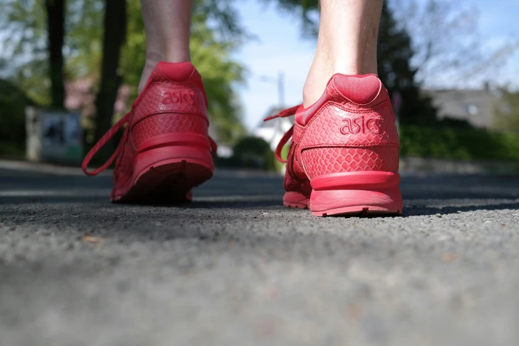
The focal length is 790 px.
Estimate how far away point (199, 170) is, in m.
0.73
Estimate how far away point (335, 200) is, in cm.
63.8
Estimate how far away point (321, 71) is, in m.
0.71
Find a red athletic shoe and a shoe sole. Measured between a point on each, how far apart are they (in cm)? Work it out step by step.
Red athletic shoe: at (343, 150), depth ≈ 64.9 cm
Shoe sole: at (352, 194), depth ≈ 63.5 cm
Gap in the image plane ≈ 3.6 cm
Depth gap = 64.9 − 63.5 = 1.4 cm
Distance = √(gap in the image plane² + depth gap²) = √(3.6² + 1.4²) = 3.9 cm
